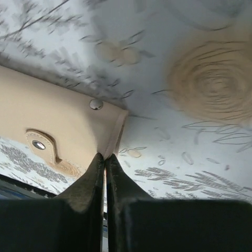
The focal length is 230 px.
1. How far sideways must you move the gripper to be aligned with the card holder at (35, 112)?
40 mm to the left
